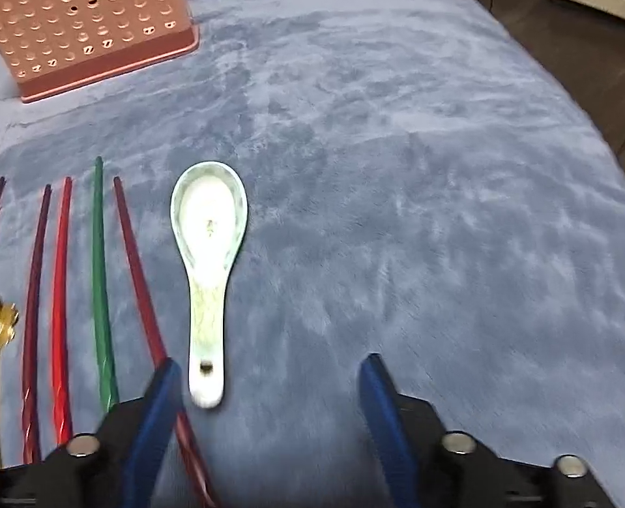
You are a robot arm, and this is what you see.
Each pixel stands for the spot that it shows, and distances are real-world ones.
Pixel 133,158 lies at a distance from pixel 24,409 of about 6.4 inches.
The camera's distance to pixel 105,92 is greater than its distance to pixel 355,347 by 4.9 inches.
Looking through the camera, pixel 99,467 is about 2.6 inches away.
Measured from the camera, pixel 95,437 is 2.9 inches away.
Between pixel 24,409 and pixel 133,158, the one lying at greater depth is pixel 133,158.
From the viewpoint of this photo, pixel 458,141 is 9.1 inches away.
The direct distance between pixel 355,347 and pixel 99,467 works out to 4.6 inches.
